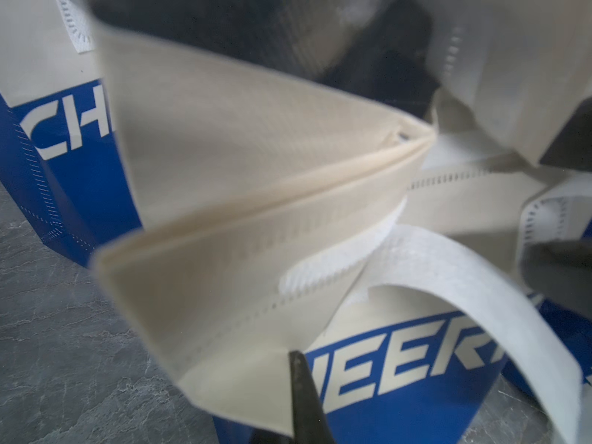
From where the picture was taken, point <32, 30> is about 12cm away.
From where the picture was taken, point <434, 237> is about 7cm away.
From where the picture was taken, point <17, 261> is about 26cm away.
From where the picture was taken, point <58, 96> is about 14cm away.
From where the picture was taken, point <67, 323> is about 23cm away.
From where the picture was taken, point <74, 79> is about 14cm away.
